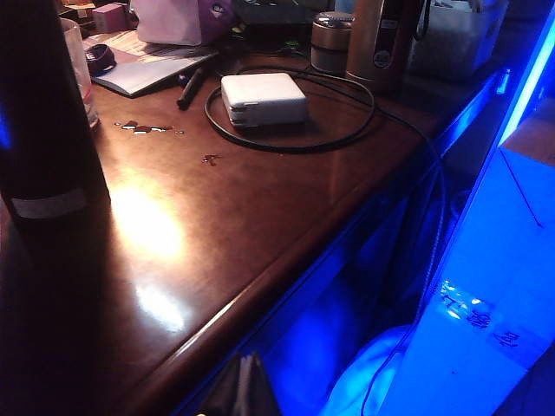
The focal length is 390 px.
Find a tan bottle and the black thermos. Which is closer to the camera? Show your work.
Tan bottle: pixel (379, 44), depth ≈ 45.6 cm
Black thermos: pixel (43, 113), depth ≈ 23.0 cm
Compare the depths: 23.0 < 45.6
Closer to the camera: black thermos
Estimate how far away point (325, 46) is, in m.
0.51
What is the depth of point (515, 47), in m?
0.69
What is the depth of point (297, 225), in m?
0.29
